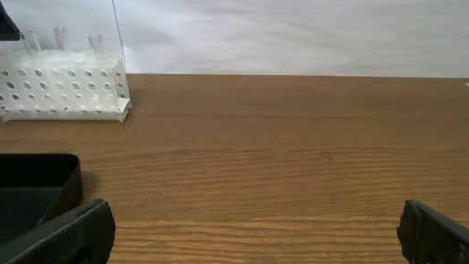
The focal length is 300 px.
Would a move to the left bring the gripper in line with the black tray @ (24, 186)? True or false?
true
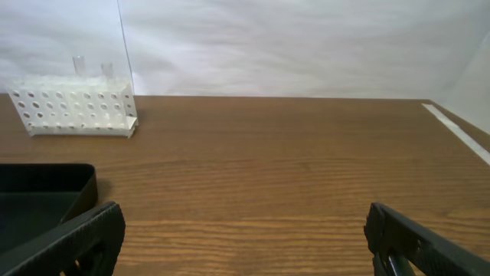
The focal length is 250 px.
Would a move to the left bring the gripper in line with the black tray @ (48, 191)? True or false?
true
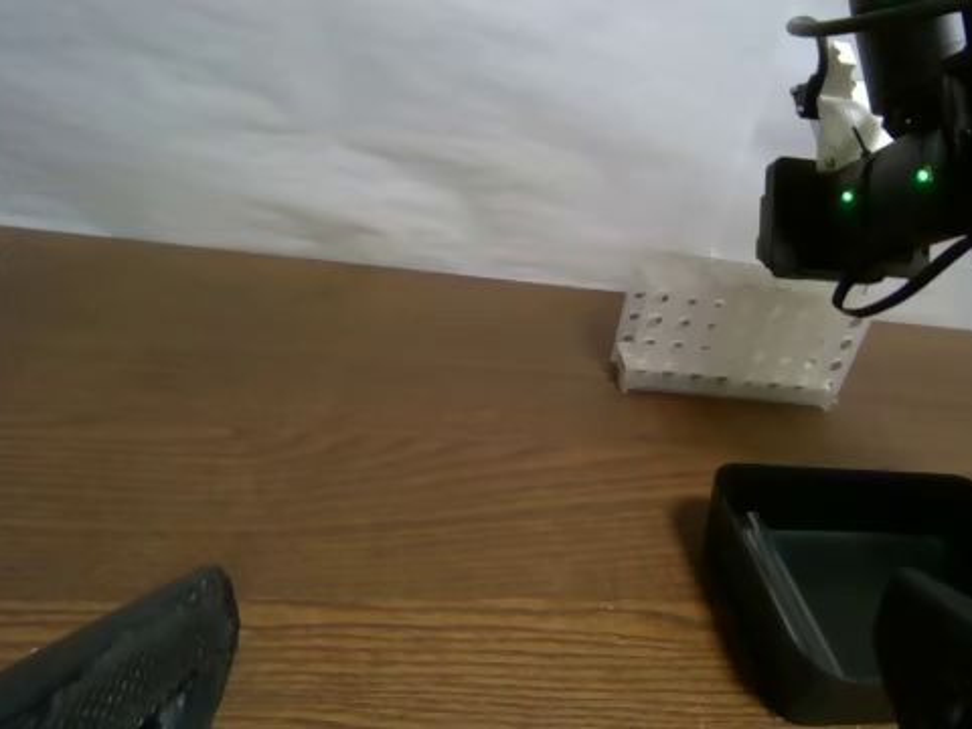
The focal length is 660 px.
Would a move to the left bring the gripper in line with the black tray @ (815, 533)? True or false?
false
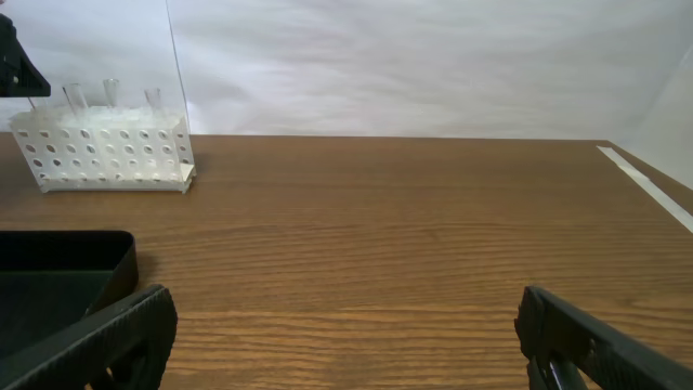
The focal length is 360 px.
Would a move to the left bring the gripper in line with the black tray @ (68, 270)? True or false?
true
